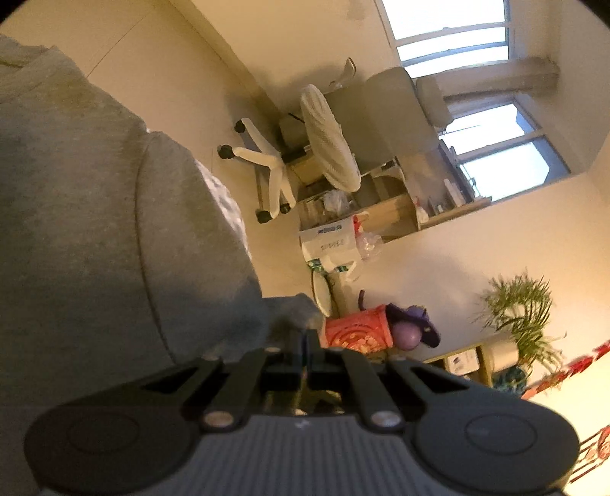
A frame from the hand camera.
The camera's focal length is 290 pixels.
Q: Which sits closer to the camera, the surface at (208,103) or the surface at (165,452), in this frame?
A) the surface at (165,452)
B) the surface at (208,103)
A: A) the surface at (165,452)
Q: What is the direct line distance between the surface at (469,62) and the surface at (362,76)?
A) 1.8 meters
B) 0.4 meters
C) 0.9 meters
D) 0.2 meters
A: C) 0.9 meters
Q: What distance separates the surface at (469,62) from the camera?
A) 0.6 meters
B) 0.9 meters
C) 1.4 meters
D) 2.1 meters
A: C) 1.4 meters
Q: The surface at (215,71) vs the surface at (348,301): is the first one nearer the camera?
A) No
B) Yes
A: B) Yes
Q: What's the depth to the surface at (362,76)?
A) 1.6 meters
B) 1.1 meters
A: A) 1.6 meters
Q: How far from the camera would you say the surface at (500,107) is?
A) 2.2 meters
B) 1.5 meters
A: B) 1.5 meters
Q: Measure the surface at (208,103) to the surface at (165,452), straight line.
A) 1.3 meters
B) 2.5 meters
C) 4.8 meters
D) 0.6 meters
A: A) 1.3 meters
